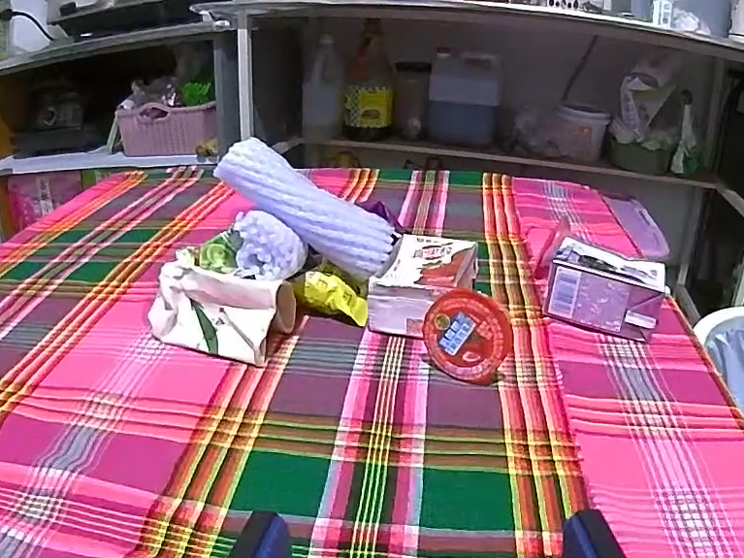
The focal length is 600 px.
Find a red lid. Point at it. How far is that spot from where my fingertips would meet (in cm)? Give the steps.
Where the fingertips would meet: at (430, 521), depth ≈ 13.1 cm
Red lid: at (467, 333), depth ≈ 30.2 cm
Forward = object depth - fingertip depth = 30.2 - 13.1 = 17.1 cm
Right of the fingertips ≈ 1.8 cm
Down from the fingertips ≈ -5.1 cm
Total distance = √(forward² + right² + down²) = √(17.1² + 1.8² + (-5.1)²) = 17.9 cm
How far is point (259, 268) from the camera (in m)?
0.309
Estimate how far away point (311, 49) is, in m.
1.236
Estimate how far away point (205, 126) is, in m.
1.029
